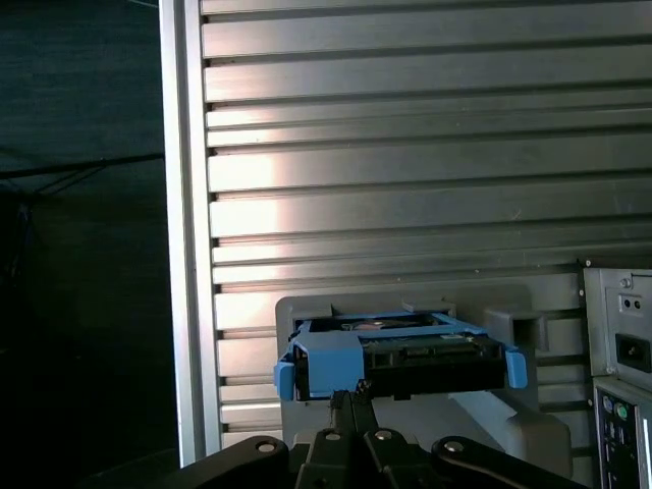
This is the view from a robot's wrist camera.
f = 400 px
In camera coordinates, the point at <114, 203> has a depth of 1137 mm.
In camera coordinates, the point at <341, 83> has a depth of 349 mm.
In camera coordinates, the point at <211, 214> has a depth of 348 mm.
In camera coordinates, the point at <145, 378> has a depth of 1121 mm.
